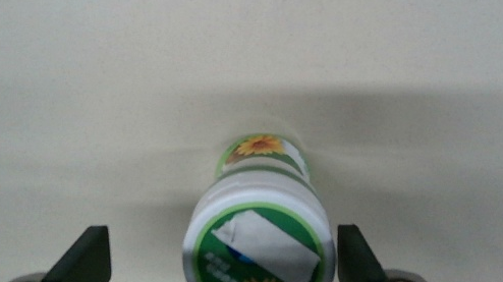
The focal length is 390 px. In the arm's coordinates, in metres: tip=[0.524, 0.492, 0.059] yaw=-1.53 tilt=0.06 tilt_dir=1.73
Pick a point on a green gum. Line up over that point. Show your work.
Green gum: at (261, 258)
Spot straight below the gripper: (225, 229)
Error right in the picture ≈ 0.015 m
Error up in the picture ≈ -0.003 m
Picture right, in the arm's axes = (cos(yaw), sin(yaw)) = (cos(-1.53), sin(-1.53)) = (0.041, -0.999)
Picture up, in the arm's axes = (-sin(yaw), cos(yaw)) = (0.999, 0.041)
Move = error right * picture right + error up * picture up = 0.015 * (0.041, -0.999) + (-0.003) * (0.999, 0.041) = (-0.002, -0.015) m
Goal = tip + move = (0.524, 0.492) + (-0.002, -0.015) = (0.522, 0.477) m
Distance to move = sqrt((-0.002)^2 + (-0.015)^2) = 0.015 m
Lined up before moving (within 0.02 m)? 0.015 < 0.02, so yes
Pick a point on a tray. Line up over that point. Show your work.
Tray: at (42, 52)
Spot straight below the gripper: (225, 229)
Error right in the picture ≈ -0.107 m
Error up in the picture ≈ 0.069 m
Picture right, in the arm's axes = (cos(yaw), sin(yaw)) = (cos(-1.53), sin(-1.53)) = (0.041, -0.999)
Picture up, in the arm's axes = (-sin(yaw), cos(yaw)) = (0.999, 0.041)
Move = error right * picture right + error up * picture up = -0.107 * (0.041, -0.999) + 0.069 * (0.999, 0.041) = (0.065, 0.110) m
Goal = tip + move = (0.524, 0.492) + (0.065, 0.110) = (0.589, 0.602) m
Distance to move = sqrt(0.065^2 + 0.110^2) = 0.128 m
Lined up before moving (within 0.02 m)? 0.128 >= 0.02, so no
